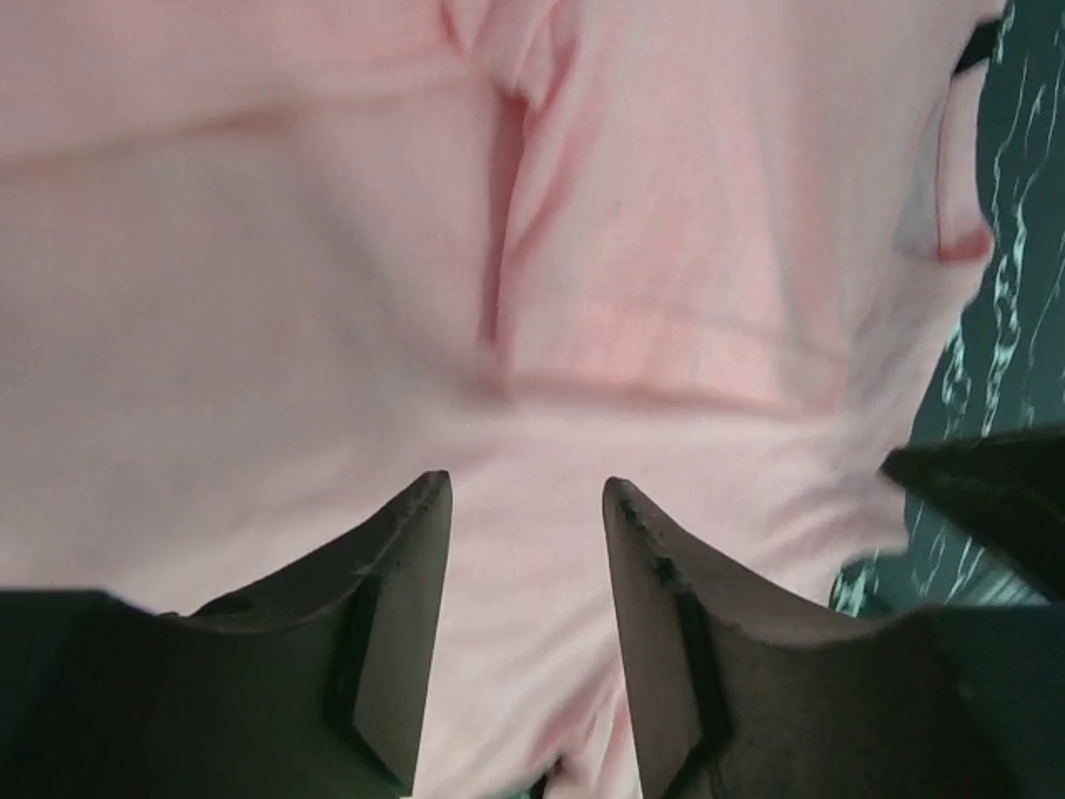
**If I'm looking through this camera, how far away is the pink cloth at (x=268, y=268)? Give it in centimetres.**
Approximately 13.4 centimetres

